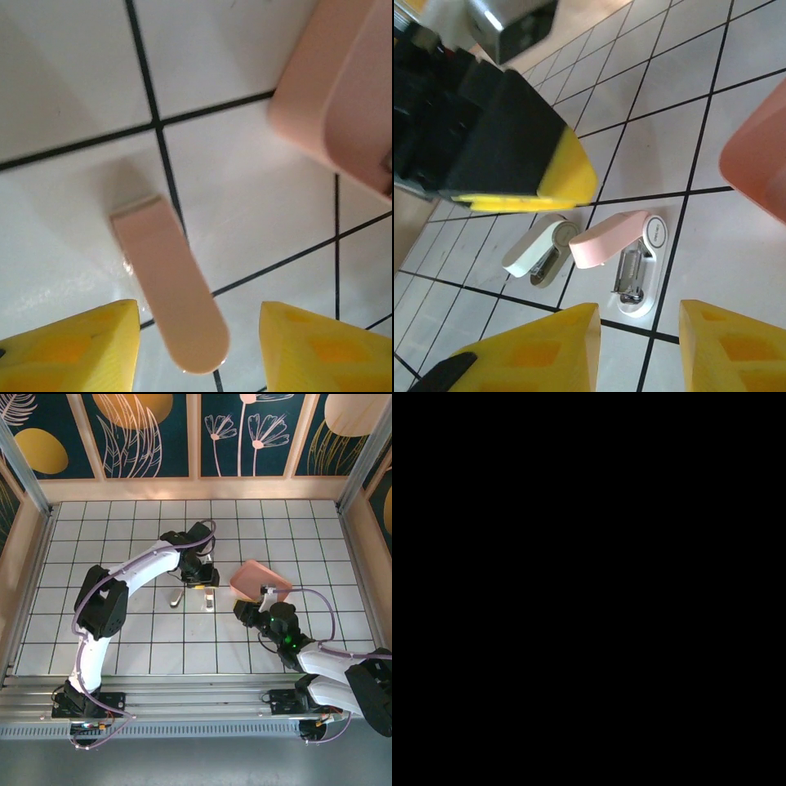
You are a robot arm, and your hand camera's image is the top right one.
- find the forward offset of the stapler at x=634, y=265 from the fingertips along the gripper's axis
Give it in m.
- 0.101 m
